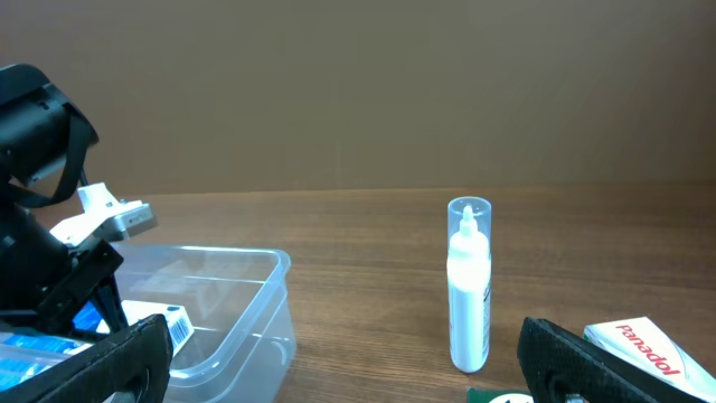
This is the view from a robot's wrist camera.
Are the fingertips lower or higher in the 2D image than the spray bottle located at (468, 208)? lower
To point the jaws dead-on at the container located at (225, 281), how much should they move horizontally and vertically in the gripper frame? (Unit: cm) left by 12.2 cm, down by 13.9 cm
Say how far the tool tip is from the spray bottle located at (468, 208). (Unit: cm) 17.6 cm
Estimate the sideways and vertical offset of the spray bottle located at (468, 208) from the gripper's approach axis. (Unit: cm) right by 7.7 cm, down by 3.8 cm
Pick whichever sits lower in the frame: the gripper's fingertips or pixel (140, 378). pixel (140, 378)
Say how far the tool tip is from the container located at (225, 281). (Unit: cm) 27.5 cm
